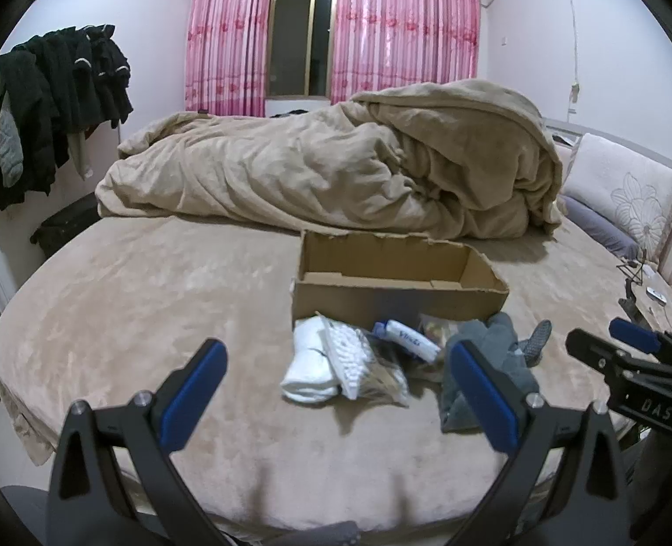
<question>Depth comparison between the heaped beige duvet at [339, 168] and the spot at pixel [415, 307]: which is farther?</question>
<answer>The heaped beige duvet at [339, 168] sits farther back.</answer>
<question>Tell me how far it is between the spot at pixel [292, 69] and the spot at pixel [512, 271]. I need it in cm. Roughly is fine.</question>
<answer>They're about 286 cm apart.</answer>
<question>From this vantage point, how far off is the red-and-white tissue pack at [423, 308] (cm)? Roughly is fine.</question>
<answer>I can't spot any red-and-white tissue pack.</answer>
